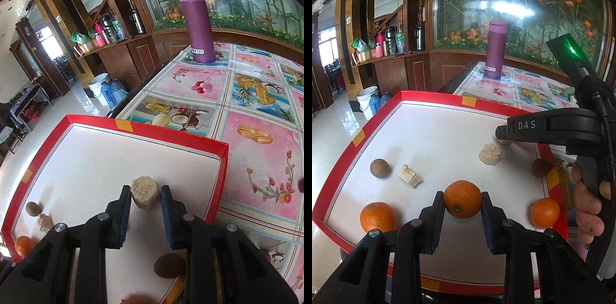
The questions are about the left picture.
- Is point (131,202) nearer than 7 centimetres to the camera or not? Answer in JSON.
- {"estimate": false}
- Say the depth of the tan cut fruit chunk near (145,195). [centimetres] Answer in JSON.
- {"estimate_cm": 11.5}
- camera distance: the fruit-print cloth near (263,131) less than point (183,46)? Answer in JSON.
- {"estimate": true}
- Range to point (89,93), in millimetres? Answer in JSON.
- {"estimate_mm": 2031}
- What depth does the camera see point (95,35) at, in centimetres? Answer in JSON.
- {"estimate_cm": 112.7}
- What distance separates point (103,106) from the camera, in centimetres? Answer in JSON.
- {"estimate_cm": 181.2}
